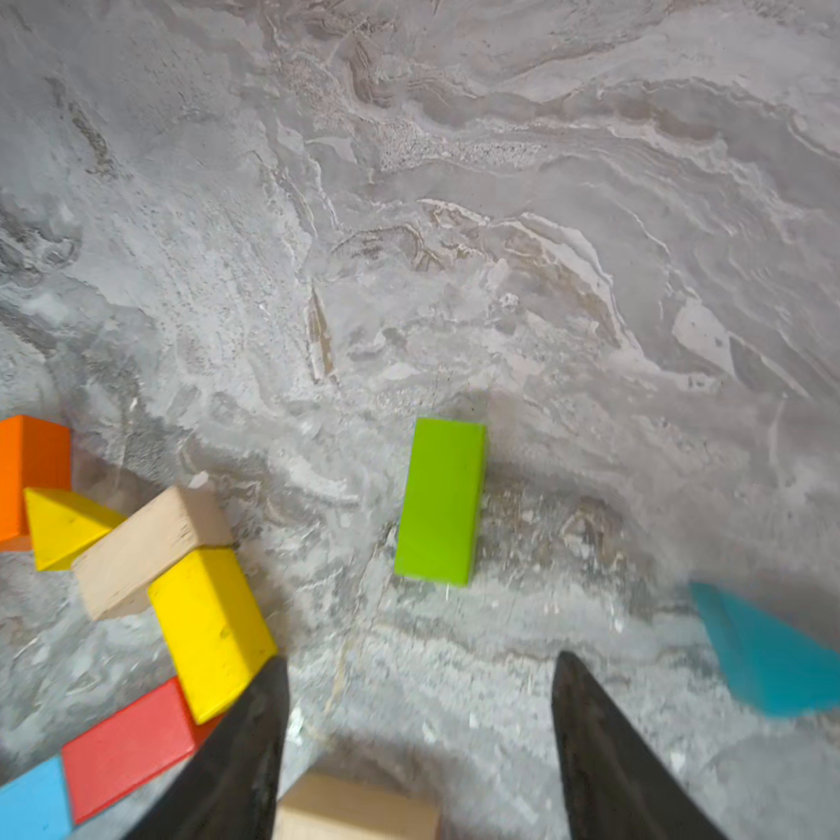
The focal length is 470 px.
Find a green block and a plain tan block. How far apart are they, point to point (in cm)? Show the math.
Green block: at (439, 517), depth: about 18.6 cm
Plain tan block: at (178, 523), depth: about 20.9 cm
Offset in the image plane: about 11.5 cm
Depth offset = 20.9 - 18.6 = 2.3 cm
Total distance = sqrt(offset in the image plane^2 + depth offset^2) = sqrt(11.5^2 + 2.3^2) = 11.7 cm
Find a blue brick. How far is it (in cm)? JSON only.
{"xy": [24, 812], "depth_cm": 19.2}
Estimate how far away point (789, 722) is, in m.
0.172
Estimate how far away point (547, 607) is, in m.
0.197
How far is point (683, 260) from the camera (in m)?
0.223
